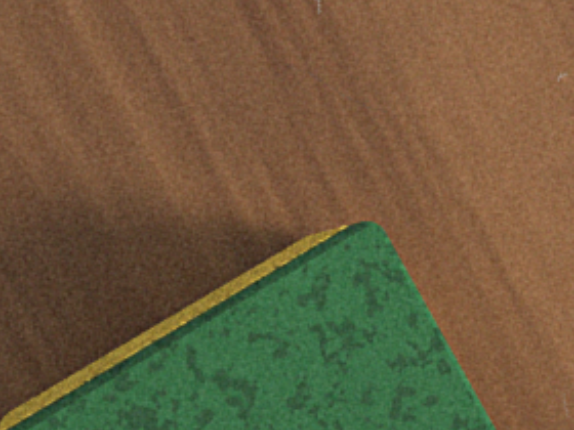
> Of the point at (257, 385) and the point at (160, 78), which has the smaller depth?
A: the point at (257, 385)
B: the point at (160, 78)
A
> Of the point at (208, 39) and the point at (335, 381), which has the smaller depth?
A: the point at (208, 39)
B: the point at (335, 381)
B
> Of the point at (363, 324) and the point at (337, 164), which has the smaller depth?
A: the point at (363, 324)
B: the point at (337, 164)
A
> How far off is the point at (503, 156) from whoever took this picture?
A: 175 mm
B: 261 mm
A
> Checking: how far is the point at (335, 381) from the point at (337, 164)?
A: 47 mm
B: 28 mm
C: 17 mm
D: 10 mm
A
